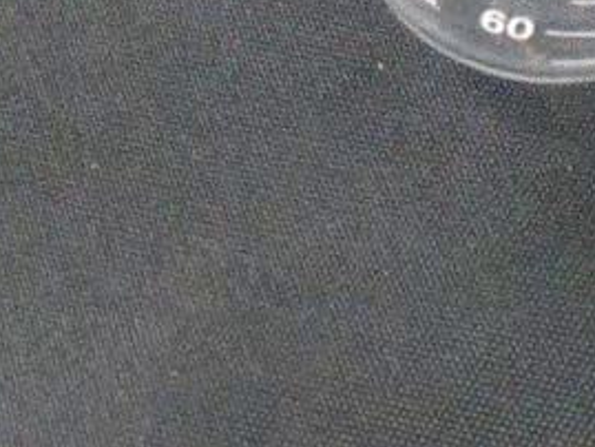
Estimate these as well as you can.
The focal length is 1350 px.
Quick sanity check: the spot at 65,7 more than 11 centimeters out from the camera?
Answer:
Yes.
